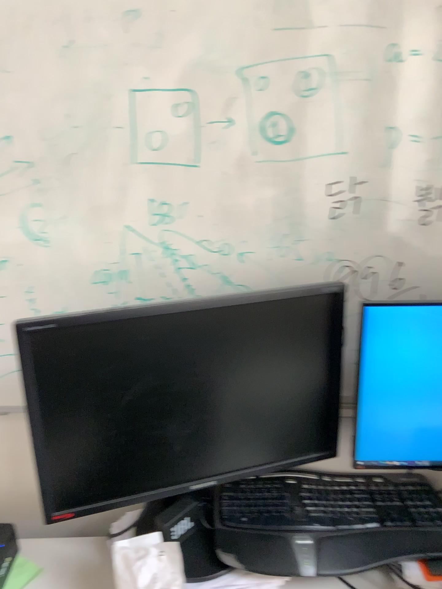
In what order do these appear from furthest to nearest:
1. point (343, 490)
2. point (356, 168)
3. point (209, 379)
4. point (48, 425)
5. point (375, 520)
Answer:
1. point (343, 490)
2. point (375, 520)
3. point (356, 168)
4. point (209, 379)
5. point (48, 425)

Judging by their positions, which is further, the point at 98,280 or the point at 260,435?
the point at 98,280

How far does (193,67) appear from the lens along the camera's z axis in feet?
2.85

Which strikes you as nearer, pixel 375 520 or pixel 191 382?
pixel 191 382

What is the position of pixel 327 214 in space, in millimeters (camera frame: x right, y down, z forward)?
(207, -143, 945)

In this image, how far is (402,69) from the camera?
0.87 meters

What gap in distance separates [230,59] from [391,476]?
94 centimetres

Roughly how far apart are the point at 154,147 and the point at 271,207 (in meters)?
0.25

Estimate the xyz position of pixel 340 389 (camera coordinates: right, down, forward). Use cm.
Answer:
(26, 22, 107)

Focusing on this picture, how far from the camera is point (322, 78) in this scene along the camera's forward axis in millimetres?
871

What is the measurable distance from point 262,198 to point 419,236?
0.32 m

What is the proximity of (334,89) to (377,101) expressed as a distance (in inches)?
3.3

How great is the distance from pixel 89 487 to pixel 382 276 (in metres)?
0.67

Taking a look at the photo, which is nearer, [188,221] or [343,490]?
[188,221]

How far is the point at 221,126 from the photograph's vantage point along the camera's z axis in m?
0.90

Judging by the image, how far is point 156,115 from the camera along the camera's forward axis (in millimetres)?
895

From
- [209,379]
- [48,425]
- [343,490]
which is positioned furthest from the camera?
[343,490]

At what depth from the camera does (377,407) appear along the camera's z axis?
89 cm

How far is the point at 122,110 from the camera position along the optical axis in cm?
89

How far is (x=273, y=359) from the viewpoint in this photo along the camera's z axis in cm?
88

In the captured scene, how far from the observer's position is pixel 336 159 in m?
0.91

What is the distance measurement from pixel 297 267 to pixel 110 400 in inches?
17.3

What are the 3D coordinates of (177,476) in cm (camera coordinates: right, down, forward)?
(-8, 34, 89)
